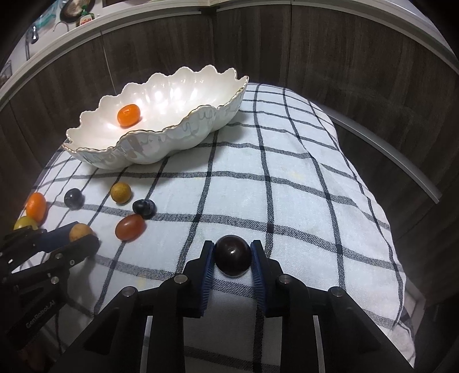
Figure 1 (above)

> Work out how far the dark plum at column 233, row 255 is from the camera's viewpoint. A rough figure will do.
10 cm
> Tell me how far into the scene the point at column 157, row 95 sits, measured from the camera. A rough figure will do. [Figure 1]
30 cm
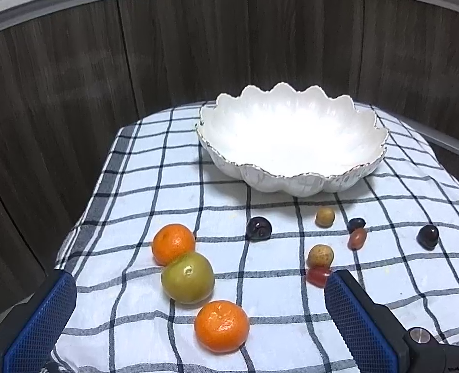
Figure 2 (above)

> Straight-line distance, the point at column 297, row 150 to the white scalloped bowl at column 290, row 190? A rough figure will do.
14 cm
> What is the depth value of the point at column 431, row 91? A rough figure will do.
60 cm
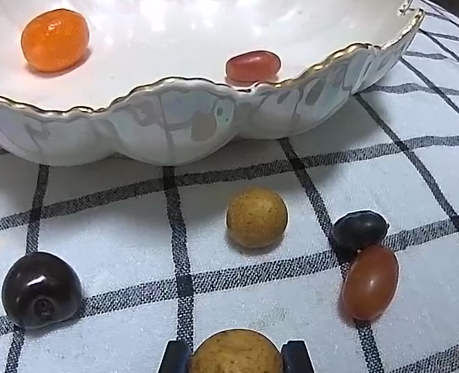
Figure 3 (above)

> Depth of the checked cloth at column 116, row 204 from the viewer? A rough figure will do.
18 cm
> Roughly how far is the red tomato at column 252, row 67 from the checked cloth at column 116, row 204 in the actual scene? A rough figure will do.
10 cm
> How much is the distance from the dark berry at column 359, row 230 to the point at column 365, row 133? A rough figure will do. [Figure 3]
8 cm
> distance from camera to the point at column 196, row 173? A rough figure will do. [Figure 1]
18 cm
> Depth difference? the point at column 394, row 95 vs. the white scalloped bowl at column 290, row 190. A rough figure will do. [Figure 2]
33 cm
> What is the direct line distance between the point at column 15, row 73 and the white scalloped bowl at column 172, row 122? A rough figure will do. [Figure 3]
17 cm
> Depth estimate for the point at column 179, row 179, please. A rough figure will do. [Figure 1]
18 cm
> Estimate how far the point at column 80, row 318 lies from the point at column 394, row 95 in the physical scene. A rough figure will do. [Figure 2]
80 cm
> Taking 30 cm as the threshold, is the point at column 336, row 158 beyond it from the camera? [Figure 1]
nope
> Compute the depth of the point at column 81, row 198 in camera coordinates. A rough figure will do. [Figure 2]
70 cm
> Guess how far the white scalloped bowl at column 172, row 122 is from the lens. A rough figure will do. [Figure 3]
13 cm
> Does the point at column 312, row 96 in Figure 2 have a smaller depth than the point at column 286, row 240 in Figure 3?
nope
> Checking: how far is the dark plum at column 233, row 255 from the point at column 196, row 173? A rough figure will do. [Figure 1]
11 cm
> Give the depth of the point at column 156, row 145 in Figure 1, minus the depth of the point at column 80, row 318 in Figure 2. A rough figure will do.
-10 cm
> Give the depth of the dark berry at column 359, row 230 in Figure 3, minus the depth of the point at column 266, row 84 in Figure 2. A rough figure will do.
-81 cm
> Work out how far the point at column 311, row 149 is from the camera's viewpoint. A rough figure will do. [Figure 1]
20 cm
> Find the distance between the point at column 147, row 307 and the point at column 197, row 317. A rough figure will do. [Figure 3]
2 cm
